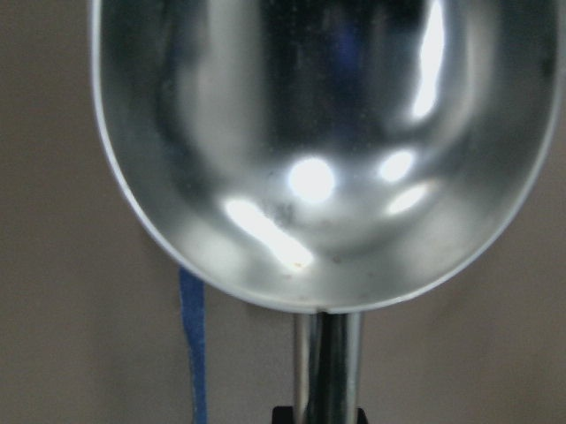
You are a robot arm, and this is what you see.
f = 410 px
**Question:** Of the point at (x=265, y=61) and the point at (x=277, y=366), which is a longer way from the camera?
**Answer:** the point at (x=277, y=366)

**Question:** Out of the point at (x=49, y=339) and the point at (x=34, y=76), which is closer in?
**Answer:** the point at (x=34, y=76)

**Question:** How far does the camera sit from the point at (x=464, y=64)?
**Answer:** 11.7 cm

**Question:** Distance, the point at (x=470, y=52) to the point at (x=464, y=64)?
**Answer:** 0.3 cm

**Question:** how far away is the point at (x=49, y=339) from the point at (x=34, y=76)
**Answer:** 10.7 cm

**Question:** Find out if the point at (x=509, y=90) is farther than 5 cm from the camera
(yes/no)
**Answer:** yes

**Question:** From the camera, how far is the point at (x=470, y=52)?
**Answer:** 11.6 cm

